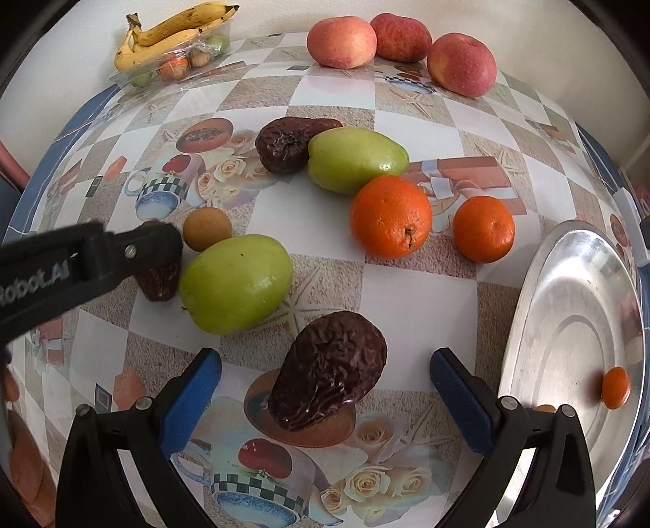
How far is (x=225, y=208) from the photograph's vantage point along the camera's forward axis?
0.140m

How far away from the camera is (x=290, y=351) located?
0.096 meters

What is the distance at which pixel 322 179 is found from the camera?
121 millimetres

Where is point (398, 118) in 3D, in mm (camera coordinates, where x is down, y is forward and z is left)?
(-121, 154, -56)

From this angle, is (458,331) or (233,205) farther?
(233,205)

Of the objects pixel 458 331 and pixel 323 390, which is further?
pixel 458 331

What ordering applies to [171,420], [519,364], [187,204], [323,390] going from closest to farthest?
[171,420]
[323,390]
[519,364]
[187,204]

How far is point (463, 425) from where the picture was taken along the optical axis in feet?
0.232

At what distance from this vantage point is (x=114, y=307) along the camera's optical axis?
0.121m

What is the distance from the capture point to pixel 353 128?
0.112 metres

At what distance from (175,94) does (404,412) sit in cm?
36.0

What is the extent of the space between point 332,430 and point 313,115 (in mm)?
202

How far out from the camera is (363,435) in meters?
0.101

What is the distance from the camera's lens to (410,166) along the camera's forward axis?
14.3 cm

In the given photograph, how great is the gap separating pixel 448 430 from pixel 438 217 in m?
0.120

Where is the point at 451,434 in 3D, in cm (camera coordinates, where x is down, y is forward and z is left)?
(8.1, 9.8, -6.6)

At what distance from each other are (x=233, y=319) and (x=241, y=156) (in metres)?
0.119

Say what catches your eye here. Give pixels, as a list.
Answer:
- metal plate [569,325]
